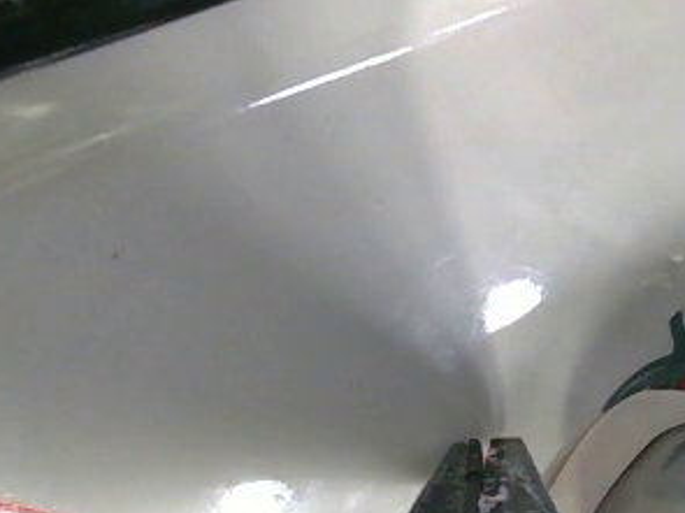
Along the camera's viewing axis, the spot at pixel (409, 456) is 0.141 m out.
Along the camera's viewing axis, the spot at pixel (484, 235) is 0.127 m out.
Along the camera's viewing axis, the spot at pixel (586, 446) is 0.159 m out.
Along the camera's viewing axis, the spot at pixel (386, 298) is 0.125 m out.
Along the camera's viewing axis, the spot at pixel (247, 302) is 0.116 m out.
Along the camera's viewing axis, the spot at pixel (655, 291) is 0.150 m out.
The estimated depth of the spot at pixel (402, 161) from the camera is 0.116 m.
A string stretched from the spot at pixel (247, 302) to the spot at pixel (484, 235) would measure 0.032 m.
